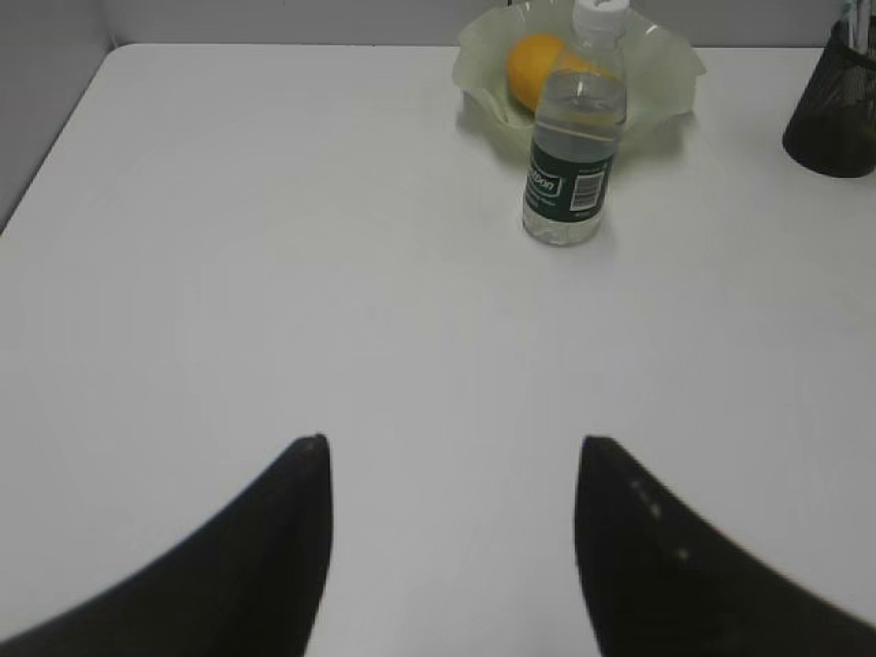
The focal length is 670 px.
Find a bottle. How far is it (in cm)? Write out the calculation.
Location: (582, 106)
Endpoints: (537, 109), (622, 130)
Span in the image = sqrt((622 - 537)^2 + (130 - 109)^2) = 88 px
Real span ≈ 5.6 cm
Distance = focal length * real span / span in the image = 670 * 5.6 / 88 = 42.6 cm
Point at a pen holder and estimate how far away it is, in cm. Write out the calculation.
Location: (828, 137)
Endpoints: (829, 39), (829, 175)
Span in the image = 175 - 39 = 136 px
Real span ≈ 10.8 cm
Distance = focal length * real span / span in the image = 670 * 10.8 / 136 = 53.2 cm
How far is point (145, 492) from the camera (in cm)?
36.5
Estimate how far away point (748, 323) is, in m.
0.452
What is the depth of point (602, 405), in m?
0.407
